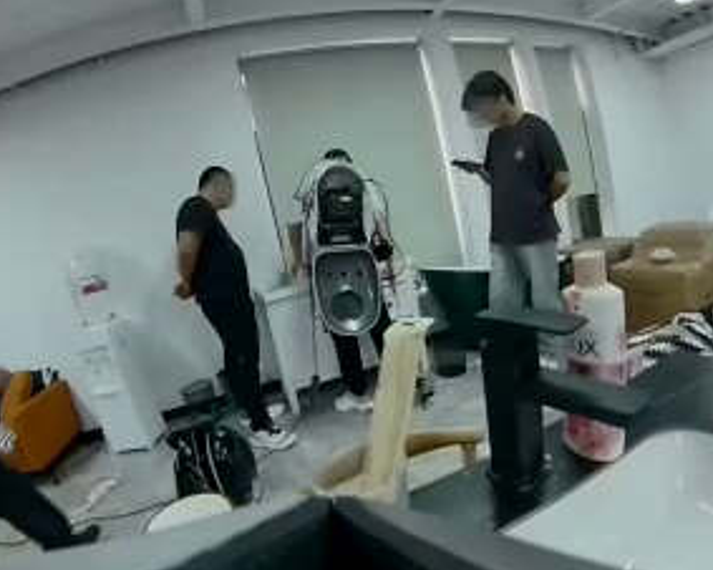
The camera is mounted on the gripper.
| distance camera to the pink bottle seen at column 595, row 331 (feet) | 1.1 |
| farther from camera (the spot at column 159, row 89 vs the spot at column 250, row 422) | spot at column 159, row 89 |
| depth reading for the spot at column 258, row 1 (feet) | 7.8 |
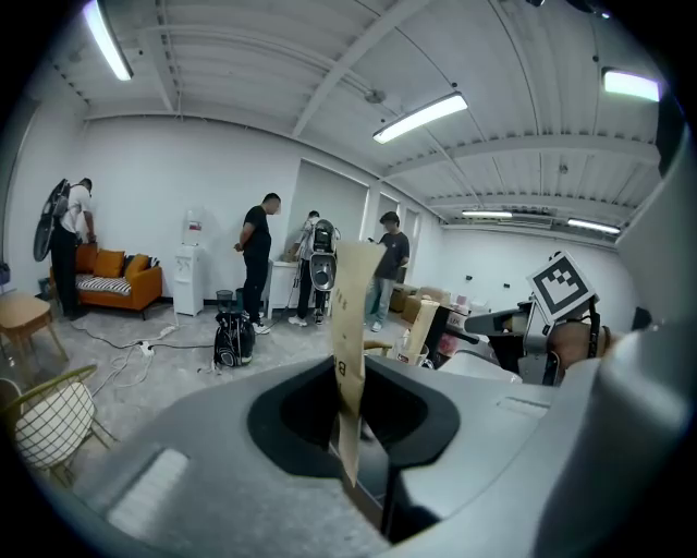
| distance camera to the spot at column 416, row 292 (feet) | 11.0 |
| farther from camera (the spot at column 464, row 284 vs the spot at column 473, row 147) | spot at column 464, row 284 |
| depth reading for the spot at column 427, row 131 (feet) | 4.9 |
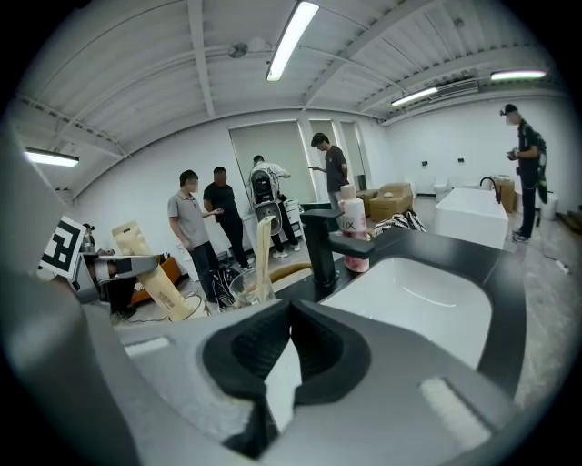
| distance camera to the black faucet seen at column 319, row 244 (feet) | 0.9 |
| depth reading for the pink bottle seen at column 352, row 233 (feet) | 1.0 |
